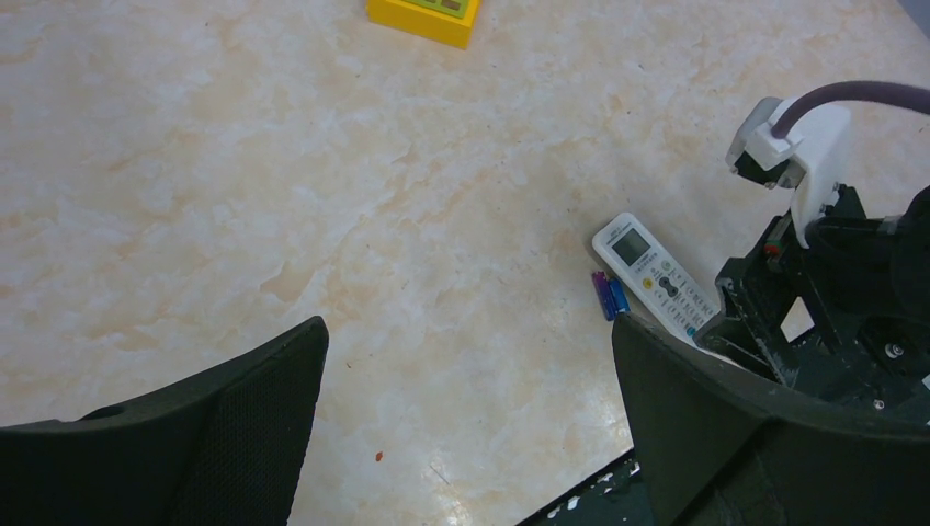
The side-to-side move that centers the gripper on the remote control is 15.2 centimeters right.
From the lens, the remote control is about 39.8 centimeters away.
